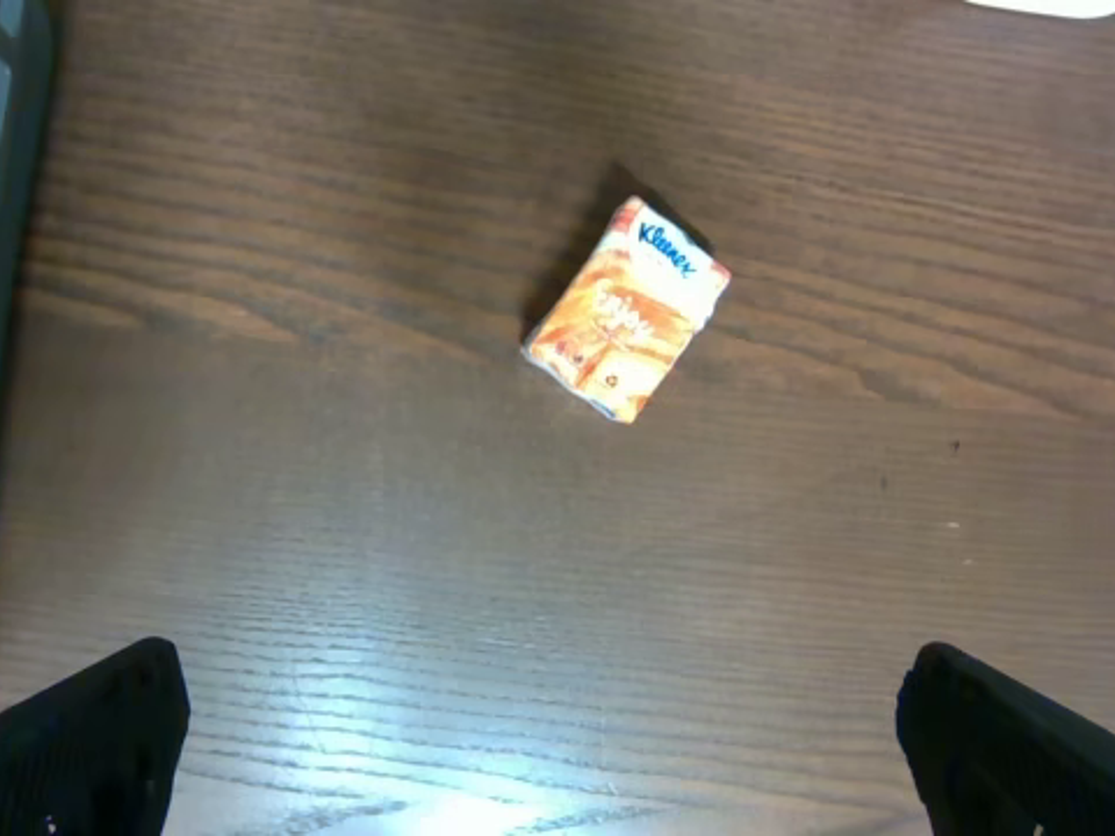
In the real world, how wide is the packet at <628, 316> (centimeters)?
5.0
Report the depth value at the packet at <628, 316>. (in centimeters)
28.9
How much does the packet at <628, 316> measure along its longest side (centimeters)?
7.4
